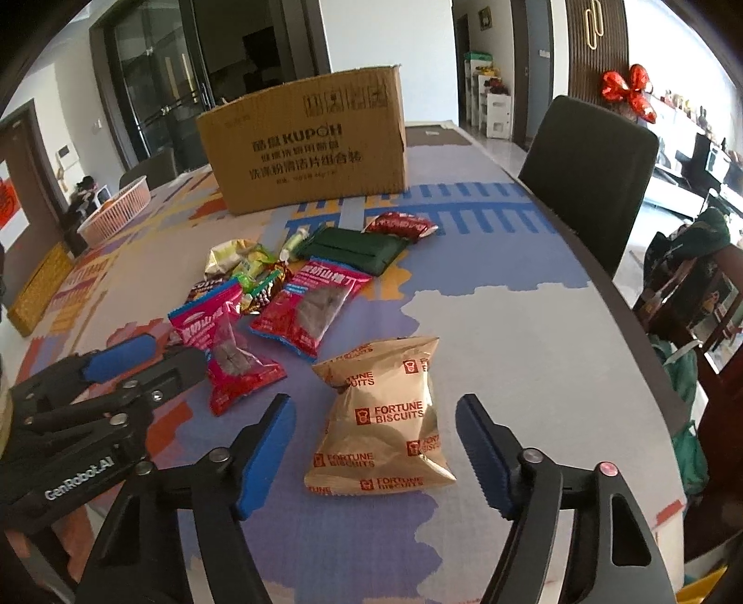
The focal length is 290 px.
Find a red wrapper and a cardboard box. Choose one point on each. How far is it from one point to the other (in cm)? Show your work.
Red wrapper: at (401, 226), depth ≈ 23.2 cm
Cardboard box: at (306, 148), depth ≈ 26.1 cm
Gap in the image plane ≈ 14.2 cm
Depth gap = 26.1 - 23.2 = 2.9 cm
Total distance = √(gap in the image plane² + depth gap²) = √(14.2² + 2.9²) = 14.5 cm
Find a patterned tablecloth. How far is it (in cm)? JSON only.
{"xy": [488, 288], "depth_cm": 19.8}
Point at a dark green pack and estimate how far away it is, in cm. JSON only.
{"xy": [352, 248], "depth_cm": 22.8}
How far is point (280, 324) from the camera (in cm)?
18.1
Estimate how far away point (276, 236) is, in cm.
28.0
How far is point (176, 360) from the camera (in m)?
0.111
